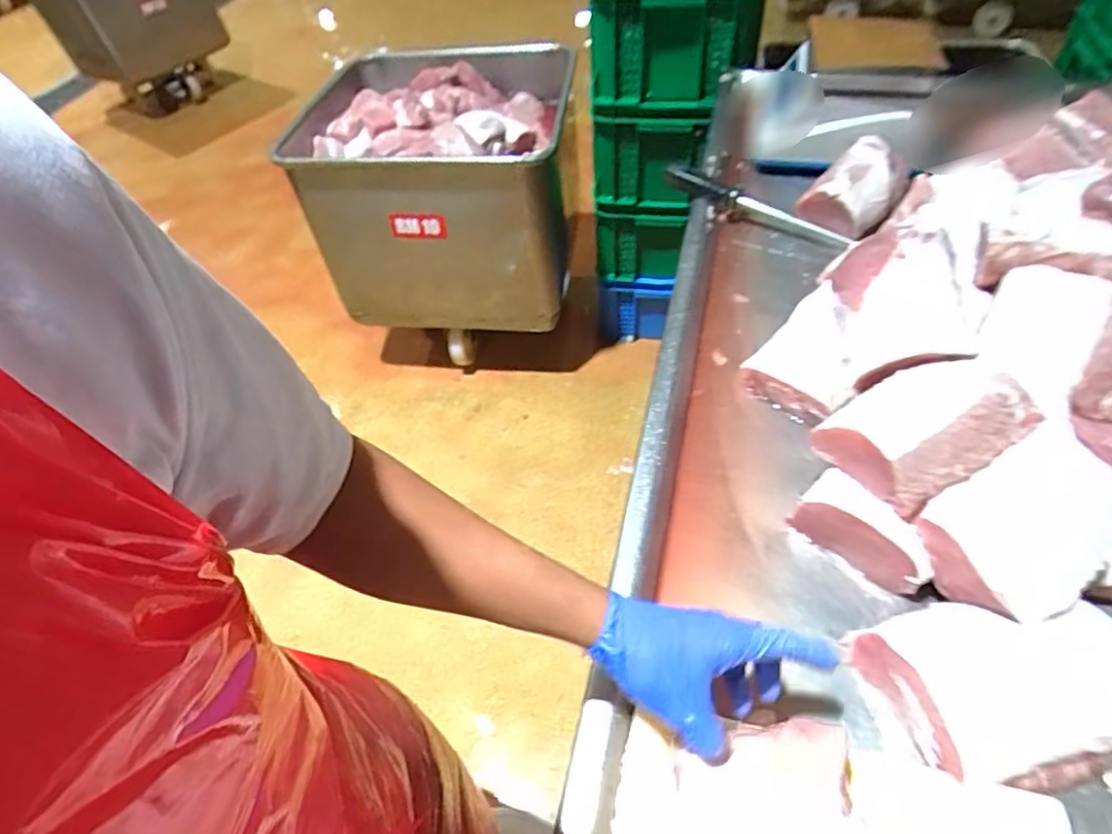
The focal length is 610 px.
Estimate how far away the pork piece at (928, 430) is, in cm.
55.7
